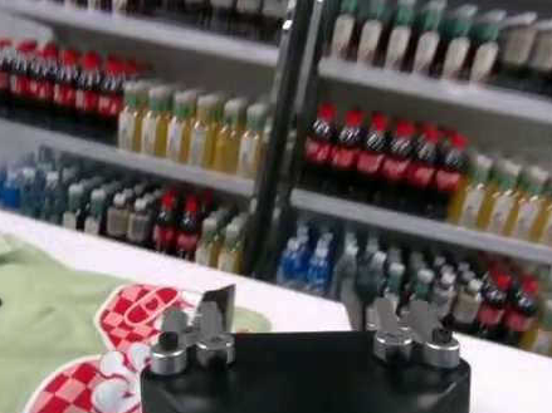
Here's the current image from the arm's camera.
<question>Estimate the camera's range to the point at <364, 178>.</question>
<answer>About 44.8 inches.</answer>
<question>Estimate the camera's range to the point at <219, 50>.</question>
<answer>About 43.5 inches.</answer>
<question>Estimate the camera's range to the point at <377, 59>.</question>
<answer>About 43.3 inches.</answer>
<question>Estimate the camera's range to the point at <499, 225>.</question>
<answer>About 42.9 inches.</answer>
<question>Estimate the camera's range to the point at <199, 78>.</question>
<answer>About 56.7 inches.</answer>
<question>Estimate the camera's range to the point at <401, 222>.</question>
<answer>About 43.1 inches.</answer>
